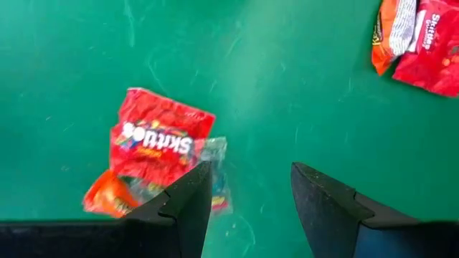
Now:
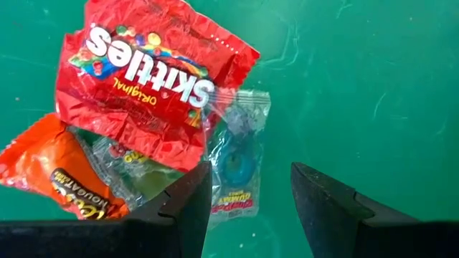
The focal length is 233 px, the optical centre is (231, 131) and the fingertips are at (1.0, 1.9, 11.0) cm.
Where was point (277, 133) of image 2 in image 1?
[234, 160]
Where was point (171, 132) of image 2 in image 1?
[172, 169]
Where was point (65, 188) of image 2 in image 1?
[120, 207]
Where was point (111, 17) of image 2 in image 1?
[133, 116]
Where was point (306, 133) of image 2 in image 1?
[253, 157]
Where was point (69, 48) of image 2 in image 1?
[114, 135]
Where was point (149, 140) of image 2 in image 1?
[160, 175]
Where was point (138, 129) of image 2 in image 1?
[154, 170]
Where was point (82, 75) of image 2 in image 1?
[121, 148]
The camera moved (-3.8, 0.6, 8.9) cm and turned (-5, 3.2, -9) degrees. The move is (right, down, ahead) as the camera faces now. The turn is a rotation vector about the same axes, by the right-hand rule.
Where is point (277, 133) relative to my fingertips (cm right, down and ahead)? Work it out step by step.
In image 1: (234, 160)
Lens distortion: small
Without the rotation = (234, 160) rotated by (5, -3.2, 9) degrees = (218, 139)
Parallax in x = 218 - 277 = -59 px
Pixels from centre = 218 - 231 = -13 px
Depth = (focal length × move right - pixels from centre × move ahead) / parallax = (233 × (-3.8) - (-13) × 8.9) / (-59) = (-885.4 - (-115.7)) / (-59) = -769.7 / (-59) = 13.0 cm
Right of the camera = (x - centre x) × depth / focal length = (277 - 231) × 13.0 / 233 = 2.6 cm
Down from the camera = (y - centre y) × depth / focal length = (133 - 131) × 13.0 / 233 = 0.1 cm
Offset = (right, down, depth) - fingertips = (2.6, 0.1, 13.0) - (1.0, 1.9, 11.0) = (1.6, -1.8, 2.0) cm
Between the fingers? no
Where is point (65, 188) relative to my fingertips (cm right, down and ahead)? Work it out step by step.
In image 1: (120, 207)
Lens distortion: small
Without the rotation = (120, 207) rotated by (5, -3.2, 9) degrees = (97, 168)
Parallax in x = 97 - 65 = 32 px
Pixels from centre = 97 - 231 = -134 px
Depth = (focal length × move right - pixels from centre × move ahead) / parallax = (233 × (-3.8) - (-134) × 8.9) / 32 = (-885.4 - (-1192.6)) / 32 = 307.2 / 32 = 9.6 cm
Right of the camera = (x - centre x) × depth / focal length = (65 - 231) × 9.6 / 233 = -6.8 cm
Down from the camera = (y - centre y) × depth / focal length = (188 - 131) × 9.6 / 233 = 2.3 cm
Offset = (right, down, depth) - fingertips = (-6.8, 2.3, 9.6) - (1.0, 1.9, 11.0) = (-7.8, 0.4, -1.4) cm
Between the fingers? no
